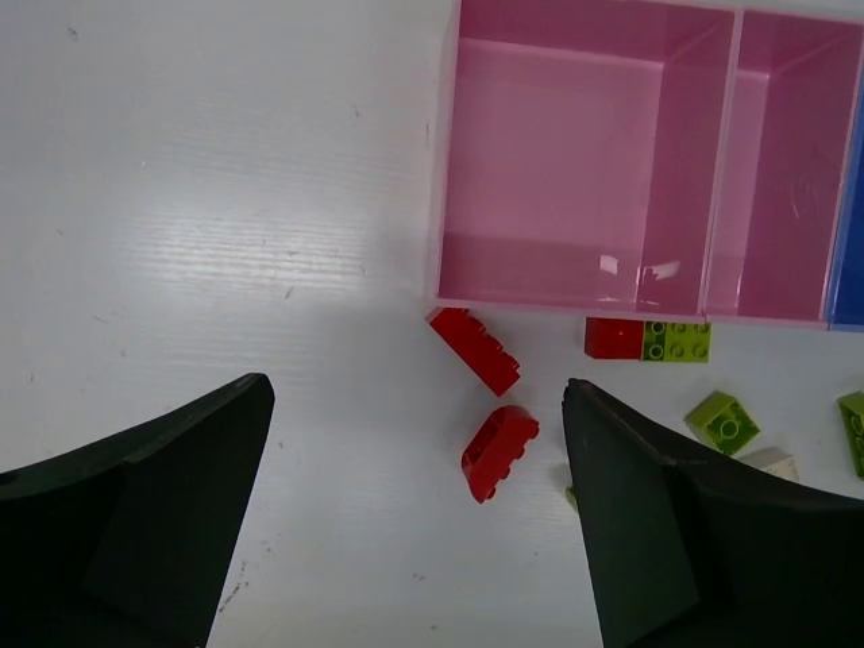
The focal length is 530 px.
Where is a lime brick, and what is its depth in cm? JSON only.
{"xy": [721, 424], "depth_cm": 35.4}
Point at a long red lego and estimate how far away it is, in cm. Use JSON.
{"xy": [463, 331], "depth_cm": 32.0}
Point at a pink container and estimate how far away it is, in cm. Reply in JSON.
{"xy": [596, 111], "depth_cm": 34.0}
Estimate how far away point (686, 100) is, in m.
0.32
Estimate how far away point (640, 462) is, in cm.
9.0
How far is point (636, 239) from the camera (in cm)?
35.2
